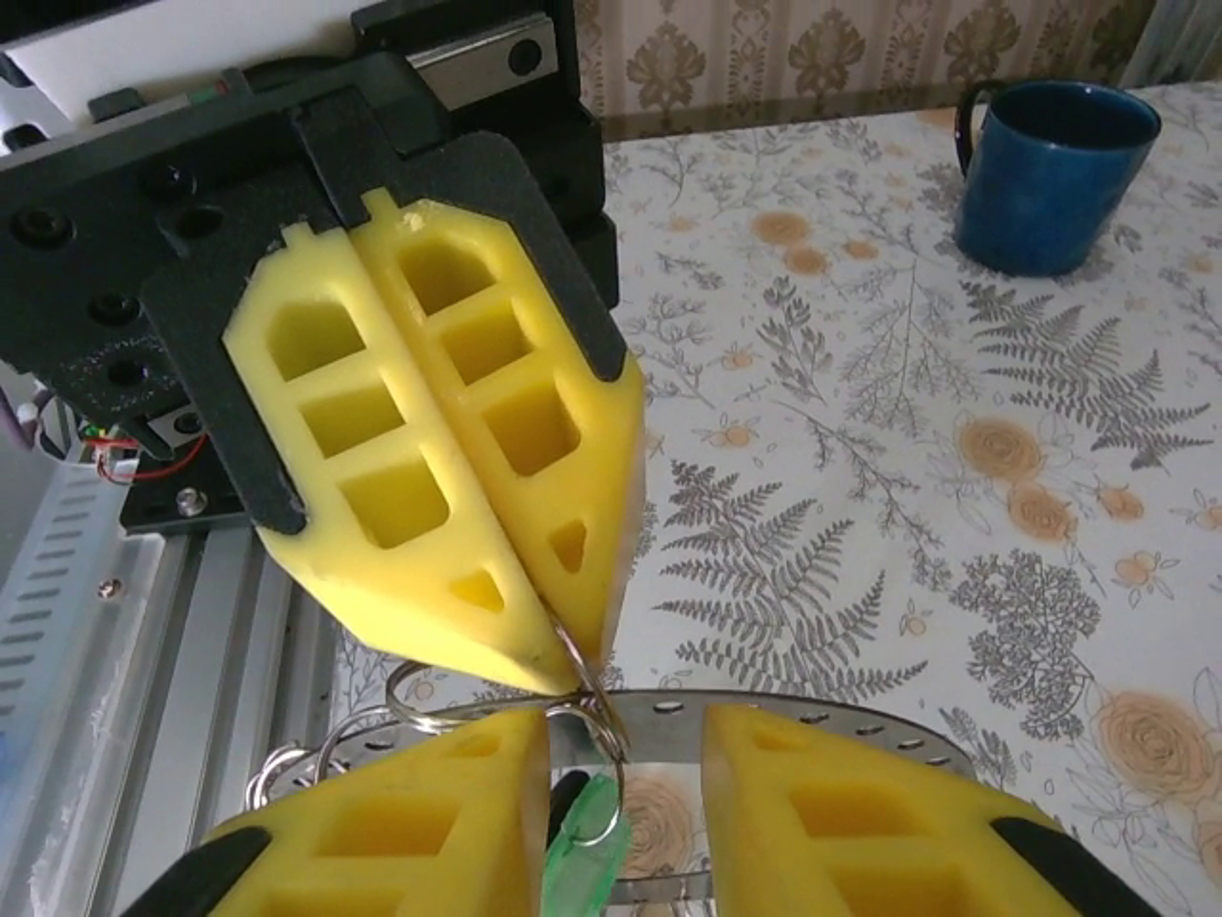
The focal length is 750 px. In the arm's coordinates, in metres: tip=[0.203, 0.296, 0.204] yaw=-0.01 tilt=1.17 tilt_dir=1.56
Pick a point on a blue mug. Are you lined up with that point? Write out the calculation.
Blue mug: pixel (1058, 153)
Spot straight below the gripper: (626, 751)
Gap right in the picture ≈ 0.239 m
Gap up in the picture ≈ 0.344 m
Picture right, in the arm's axes = (cos(yaw), sin(yaw)) = (cos(-0.01), sin(-0.01)) = (1.000, -0.010)
Picture up, in the arm's axes = (-sin(yaw), cos(yaw)) = (0.010, 1.000)
Move = gap right × picture right + gap up × picture up = 0.239 × (1.000, -0.010) + 0.344 × (0.010, 1.000) = (0.242, 0.342) m
Target = tip + move = (0.203, 0.296) + (0.242, 0.342) = (0.445, 0.638) m
Distance to move = √(0.242² + 0.342²) = 0.419 m
Lined up (within 0.02 m)? 0.419 ≥ 0.02, so no
